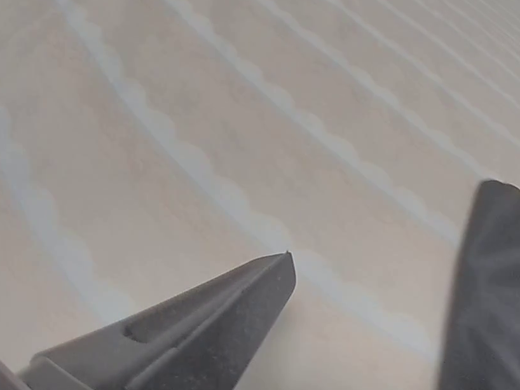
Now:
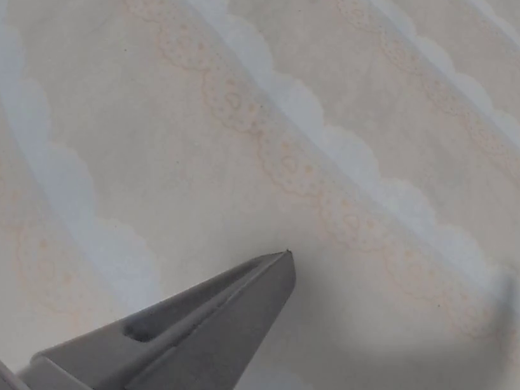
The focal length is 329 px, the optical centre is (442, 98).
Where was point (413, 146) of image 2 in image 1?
[207, 124]
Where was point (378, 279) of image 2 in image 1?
[154, 199]
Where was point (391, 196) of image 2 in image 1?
[180, 151]
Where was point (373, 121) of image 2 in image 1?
[181, 107]
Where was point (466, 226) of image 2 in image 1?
[238, 180]
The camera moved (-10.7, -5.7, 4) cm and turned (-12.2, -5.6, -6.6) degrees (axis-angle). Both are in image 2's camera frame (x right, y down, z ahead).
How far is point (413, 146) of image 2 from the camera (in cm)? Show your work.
Same point in image 1: (207, 124)
Lens distortion: too large to triangulate
Depth by eye ≈ 13.9 cm
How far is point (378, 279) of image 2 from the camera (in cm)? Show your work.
Same point in image 1: (154, 199)
Lens distortion: too large to triangulate
Depth by eye ≈ 10.3 cm
